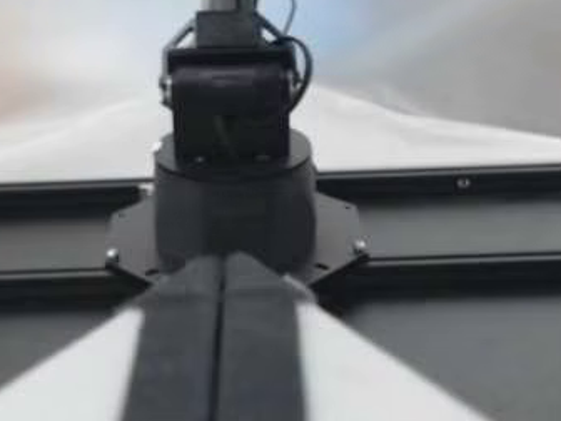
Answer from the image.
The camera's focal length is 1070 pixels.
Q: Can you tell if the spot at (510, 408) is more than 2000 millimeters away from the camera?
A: No
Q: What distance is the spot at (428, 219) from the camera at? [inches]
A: 36.9 inches
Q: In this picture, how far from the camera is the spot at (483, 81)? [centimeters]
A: 105.9 centimeters
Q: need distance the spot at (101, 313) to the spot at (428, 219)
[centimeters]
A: 31.2 centimeters
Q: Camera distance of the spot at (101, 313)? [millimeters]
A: 780 millimeters
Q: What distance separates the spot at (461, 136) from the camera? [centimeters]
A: 111.3 centimeters
